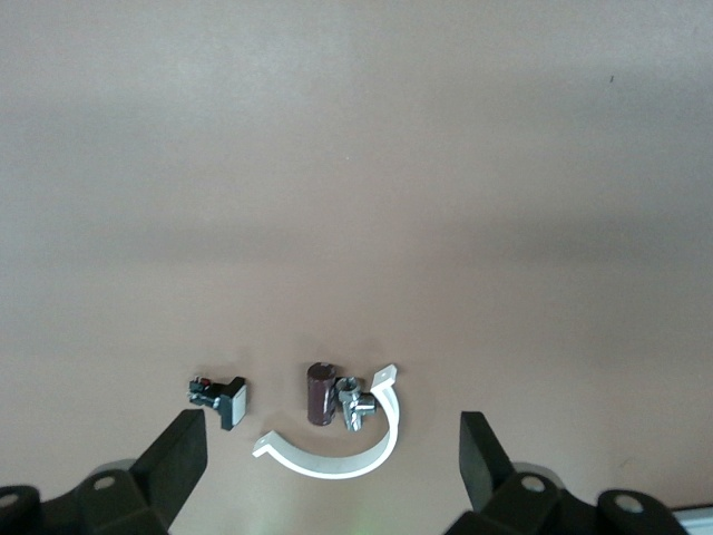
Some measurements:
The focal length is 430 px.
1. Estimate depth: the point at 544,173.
Estimated at 34.7cm.
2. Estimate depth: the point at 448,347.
Estimated at 42.3cm.
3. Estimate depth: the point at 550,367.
Estimated at 41.9cm.
